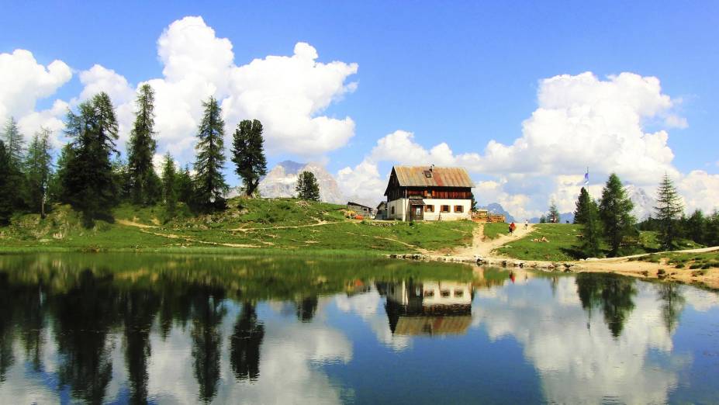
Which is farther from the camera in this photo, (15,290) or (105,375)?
(15,290)

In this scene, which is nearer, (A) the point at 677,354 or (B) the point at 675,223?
(A) the point at 677,354

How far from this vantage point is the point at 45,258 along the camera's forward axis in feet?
189

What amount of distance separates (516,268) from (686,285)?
1887cm

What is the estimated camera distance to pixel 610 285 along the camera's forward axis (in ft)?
145

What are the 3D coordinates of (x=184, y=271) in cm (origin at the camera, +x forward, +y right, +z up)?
(4744, -1795, -706)

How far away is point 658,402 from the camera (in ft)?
50.5

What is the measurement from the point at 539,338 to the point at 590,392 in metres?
7.75

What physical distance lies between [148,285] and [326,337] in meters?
20.8

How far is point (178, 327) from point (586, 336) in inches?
848

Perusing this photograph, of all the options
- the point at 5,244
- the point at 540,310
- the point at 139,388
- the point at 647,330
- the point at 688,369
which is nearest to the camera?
the point at 139,388

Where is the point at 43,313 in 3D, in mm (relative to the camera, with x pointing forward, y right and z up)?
(26641, -18236, -6430)

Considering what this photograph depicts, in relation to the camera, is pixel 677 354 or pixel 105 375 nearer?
pixel 105 375

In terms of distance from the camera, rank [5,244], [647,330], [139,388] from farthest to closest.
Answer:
1. [5,244]
2. [647,330]
3. [139,388]

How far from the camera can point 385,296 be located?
35.5m

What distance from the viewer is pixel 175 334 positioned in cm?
2289

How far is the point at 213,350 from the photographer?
20.4 m

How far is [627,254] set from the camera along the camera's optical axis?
244 feet

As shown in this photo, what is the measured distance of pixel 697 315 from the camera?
1188 inches

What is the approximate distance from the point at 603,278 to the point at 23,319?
51.3 m

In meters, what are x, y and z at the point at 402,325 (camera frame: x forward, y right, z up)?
(26.05, 2.41, -6.94)

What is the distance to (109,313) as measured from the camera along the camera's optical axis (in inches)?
1062

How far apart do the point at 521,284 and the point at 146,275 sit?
35.7m
